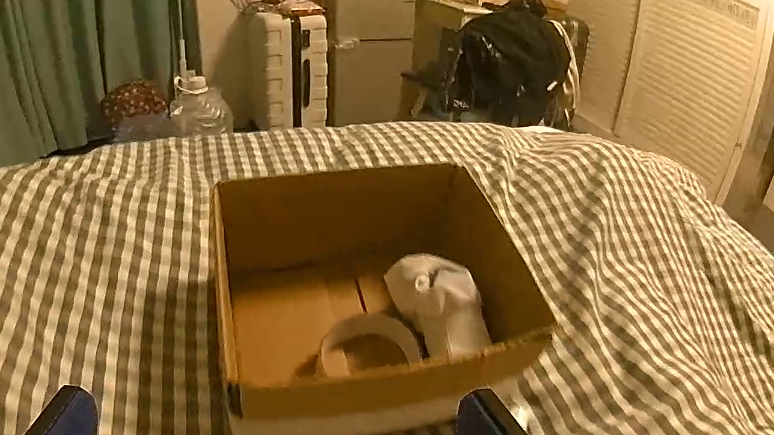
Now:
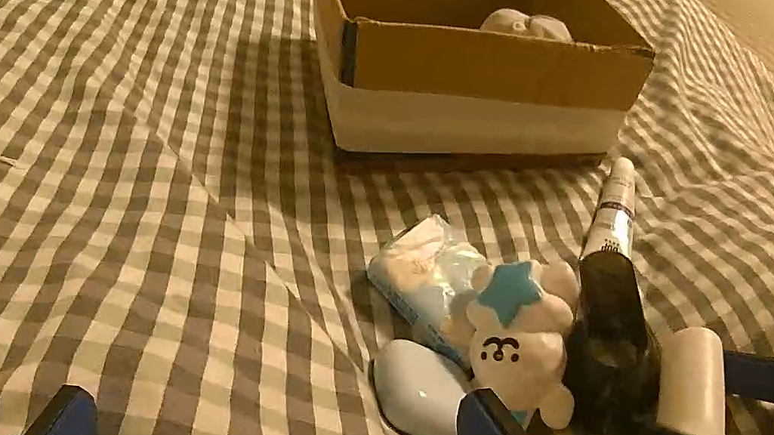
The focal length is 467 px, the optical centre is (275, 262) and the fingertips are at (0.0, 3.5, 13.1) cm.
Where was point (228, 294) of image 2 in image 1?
out of view
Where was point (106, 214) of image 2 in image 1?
out of view
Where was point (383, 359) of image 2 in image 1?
out of view
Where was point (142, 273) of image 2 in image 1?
out of view
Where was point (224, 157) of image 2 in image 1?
out of view
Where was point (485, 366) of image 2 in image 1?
out of view
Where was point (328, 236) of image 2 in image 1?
out of view
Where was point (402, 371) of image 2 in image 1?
out of view
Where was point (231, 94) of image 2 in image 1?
[140, 371]
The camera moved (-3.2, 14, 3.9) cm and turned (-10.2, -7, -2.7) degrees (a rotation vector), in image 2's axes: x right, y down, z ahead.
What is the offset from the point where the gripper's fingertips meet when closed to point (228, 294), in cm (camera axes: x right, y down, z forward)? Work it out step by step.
Same point in image 1: out of view, so can't triangulate
Estimated depth ≈ 17.0 cm
Right of the camera = (x − centre x) × depth ÷ focal length = (228 − 275) × 17.0 ÷ 467 = -1.7 cm
Down from the camera = (y − centre y) × depth ÷ focal length = (294 − 262) × 17.0 ÷ 467 = 1.2 cm
Offset = (right, down, depth) − fingertips = (-1.7, 1.2, 17.0) − (0.0, 3.5, 13.1) = (-1.7, -2.3, 3.9) cm
Between the fingers? no
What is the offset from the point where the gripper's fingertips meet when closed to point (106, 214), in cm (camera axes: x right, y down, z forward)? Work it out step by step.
Same point in image 1: out of view, so can't triangulate
Estimated depth ≈ 19.8 cm
Right of the camera ≈ -7.6 cm
Down from the camera ≈ -2.1 cm
Offset = (right, down, depth) − fingertips = (-7.6, -2.1, 19.8) − (0.0, 3.5, 13.1) = (-7.6, -5.6, 6.7) cm
Between the fingers? no
